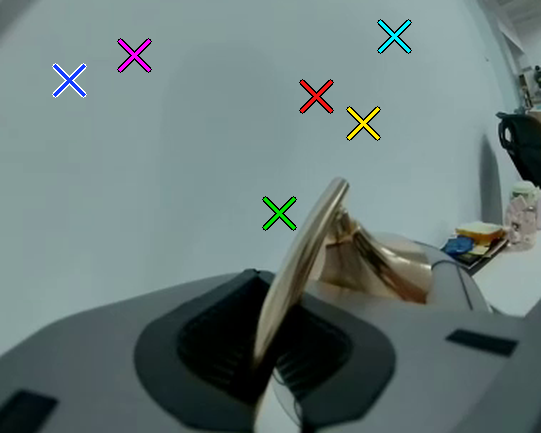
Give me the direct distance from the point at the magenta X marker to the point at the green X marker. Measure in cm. 39.8 centimeters
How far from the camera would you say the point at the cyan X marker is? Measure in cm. 47.3 centimeters
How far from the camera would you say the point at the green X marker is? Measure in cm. 41.3 centimeters
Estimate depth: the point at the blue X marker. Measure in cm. 22.7 centimeters
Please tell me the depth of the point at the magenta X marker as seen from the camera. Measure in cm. 26.1 centimeters
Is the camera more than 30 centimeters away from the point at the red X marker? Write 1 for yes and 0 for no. 1
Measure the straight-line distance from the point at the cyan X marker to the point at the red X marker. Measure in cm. 42.1 centimeters
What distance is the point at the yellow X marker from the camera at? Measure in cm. 46.0 centimeters
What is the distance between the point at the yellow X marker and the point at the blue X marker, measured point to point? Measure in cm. 61.7 centimeters
